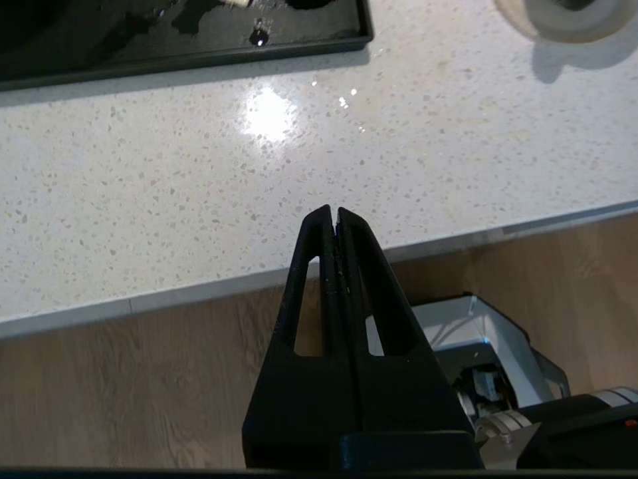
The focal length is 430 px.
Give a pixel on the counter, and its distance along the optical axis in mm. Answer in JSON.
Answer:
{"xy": [137, 200], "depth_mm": 292}

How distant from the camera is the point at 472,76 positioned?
1.060 ft

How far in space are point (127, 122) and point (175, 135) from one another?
35 millimetres

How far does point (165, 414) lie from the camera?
3.405 feet

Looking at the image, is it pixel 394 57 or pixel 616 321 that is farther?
pixel 616 321

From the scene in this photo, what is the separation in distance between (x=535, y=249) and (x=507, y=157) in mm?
1001

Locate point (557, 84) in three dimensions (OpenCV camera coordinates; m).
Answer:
(0.178, -0.116, 0.330)

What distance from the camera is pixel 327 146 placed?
0.308m

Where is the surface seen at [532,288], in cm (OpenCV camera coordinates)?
(58.5, 13.5, 120.2)

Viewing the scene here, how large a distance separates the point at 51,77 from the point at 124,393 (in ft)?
3.085

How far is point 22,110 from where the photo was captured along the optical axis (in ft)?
0.948

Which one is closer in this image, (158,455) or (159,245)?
(159,245)

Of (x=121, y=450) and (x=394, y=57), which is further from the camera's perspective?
(x=121, y=450)

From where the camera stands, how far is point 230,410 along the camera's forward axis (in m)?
1.057

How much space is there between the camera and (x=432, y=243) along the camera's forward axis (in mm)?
317

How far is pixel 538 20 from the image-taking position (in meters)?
0.332

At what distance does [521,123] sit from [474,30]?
78mm

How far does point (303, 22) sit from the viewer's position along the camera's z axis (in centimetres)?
30.9
